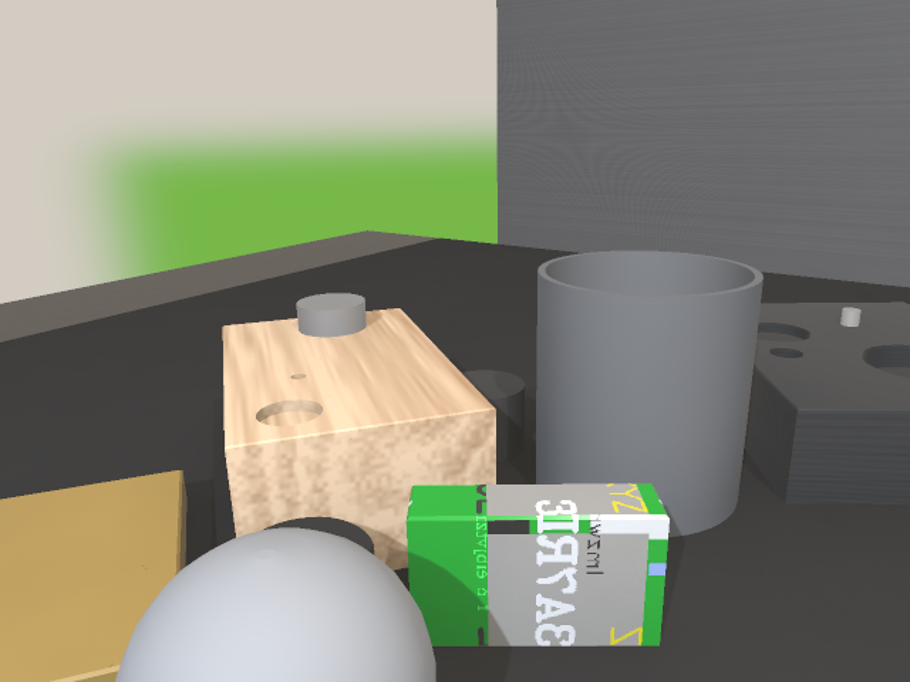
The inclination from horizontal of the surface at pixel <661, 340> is 90 degrees.
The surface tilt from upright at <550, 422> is 0 degrees.
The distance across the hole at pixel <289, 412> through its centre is 1.9 centimetres.
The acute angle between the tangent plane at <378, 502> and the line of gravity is 0 degrees.
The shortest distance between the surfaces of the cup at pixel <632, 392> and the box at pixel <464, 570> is 3.3 centimetres.
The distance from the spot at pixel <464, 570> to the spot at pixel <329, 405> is 6.5 centimetres.
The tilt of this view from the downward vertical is 72 degrees.
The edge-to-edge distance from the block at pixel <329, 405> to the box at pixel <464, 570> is 1.8 centimetres.
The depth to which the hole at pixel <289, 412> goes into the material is 0.4 centimetres.
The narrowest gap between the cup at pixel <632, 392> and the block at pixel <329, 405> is 2.6 centimetres.
